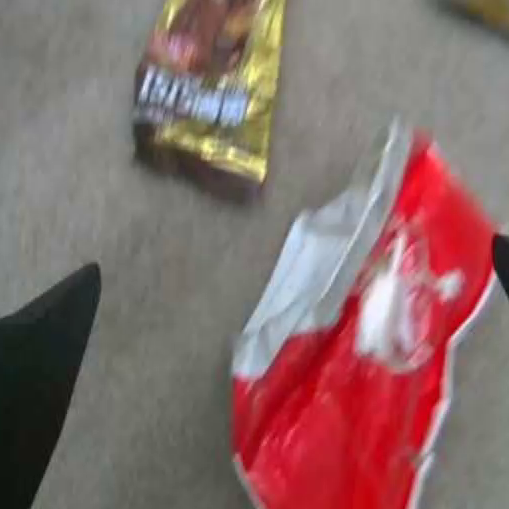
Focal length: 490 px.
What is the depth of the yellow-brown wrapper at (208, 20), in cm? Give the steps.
Actual span ~ 7.3 cm
Edge pixels: (160, 14), (282, 29)
Span in pixels = sqrt((282 - 160)**2 + (29 - 14)**2) = 123 px
Distance from the camera = focal length * actual span / span in pixels = 490 * 7.3 / 123 = 29.1 cm
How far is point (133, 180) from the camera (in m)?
0.25
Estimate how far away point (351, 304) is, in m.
0.20
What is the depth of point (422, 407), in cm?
20.4
